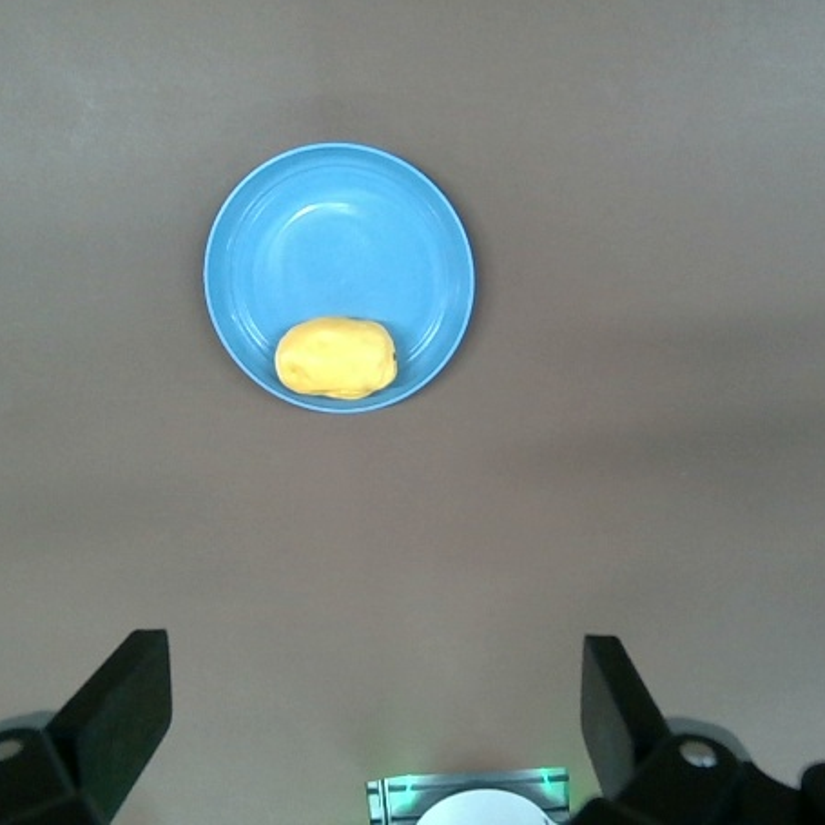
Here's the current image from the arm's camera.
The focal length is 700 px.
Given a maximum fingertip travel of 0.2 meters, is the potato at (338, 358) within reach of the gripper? no
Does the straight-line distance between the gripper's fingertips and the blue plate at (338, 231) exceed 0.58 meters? no
